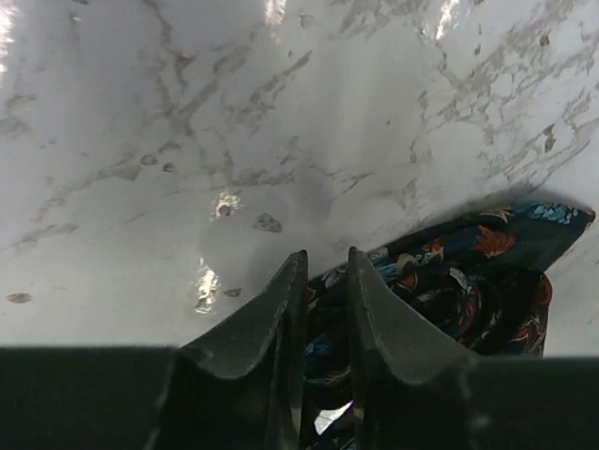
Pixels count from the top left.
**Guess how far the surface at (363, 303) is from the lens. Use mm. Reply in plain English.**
Seen from the camera, the surface at (363, 303) lies at a depth of 98 mm.

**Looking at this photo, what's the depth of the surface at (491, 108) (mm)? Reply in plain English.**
Seen from the camera, the surface at (491, 108) lies at a depth of 145 mm.

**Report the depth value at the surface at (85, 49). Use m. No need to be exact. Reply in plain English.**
The surface at (85, 49) is at a depth of 0.10 m.

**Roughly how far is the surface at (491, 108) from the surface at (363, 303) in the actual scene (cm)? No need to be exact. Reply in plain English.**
A string stretched from the surface at (491, 108) to the surface at (363, 303) would measure 8 cm.

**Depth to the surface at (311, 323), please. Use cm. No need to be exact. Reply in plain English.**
From the viewpoint of this photo, the surface at (311, 323) is 18 cm away.

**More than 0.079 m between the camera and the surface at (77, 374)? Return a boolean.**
False

